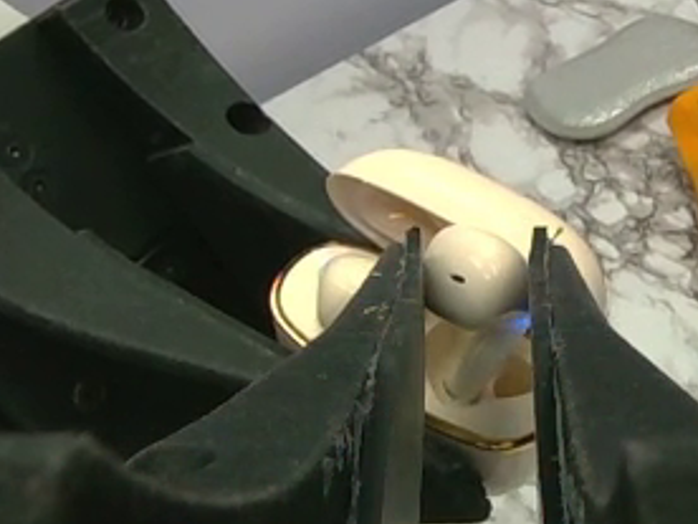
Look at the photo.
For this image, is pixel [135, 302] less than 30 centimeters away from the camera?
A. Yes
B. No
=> A
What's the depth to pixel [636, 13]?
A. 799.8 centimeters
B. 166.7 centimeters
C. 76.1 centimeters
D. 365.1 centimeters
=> C
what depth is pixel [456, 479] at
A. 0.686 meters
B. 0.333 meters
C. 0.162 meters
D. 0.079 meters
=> C
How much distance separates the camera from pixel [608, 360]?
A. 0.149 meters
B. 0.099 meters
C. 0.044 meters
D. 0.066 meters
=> B
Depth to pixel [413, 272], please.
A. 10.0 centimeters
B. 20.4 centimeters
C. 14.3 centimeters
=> C
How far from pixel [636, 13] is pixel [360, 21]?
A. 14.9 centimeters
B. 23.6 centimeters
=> B
